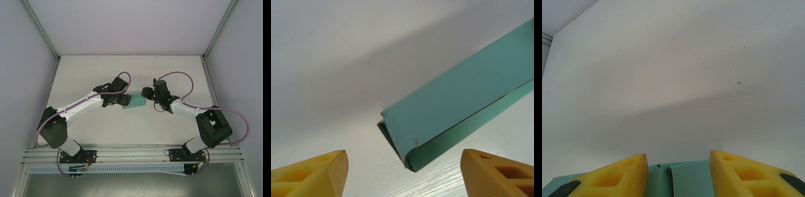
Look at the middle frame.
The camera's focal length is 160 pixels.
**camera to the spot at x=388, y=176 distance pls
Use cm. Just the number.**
20.2

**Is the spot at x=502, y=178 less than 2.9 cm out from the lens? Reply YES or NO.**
NO.

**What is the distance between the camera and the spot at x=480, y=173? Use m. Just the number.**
0.072

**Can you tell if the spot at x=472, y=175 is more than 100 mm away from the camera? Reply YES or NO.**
NO.

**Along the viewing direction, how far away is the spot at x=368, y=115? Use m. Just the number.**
0.211

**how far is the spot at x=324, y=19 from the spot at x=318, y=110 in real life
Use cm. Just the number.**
12.5

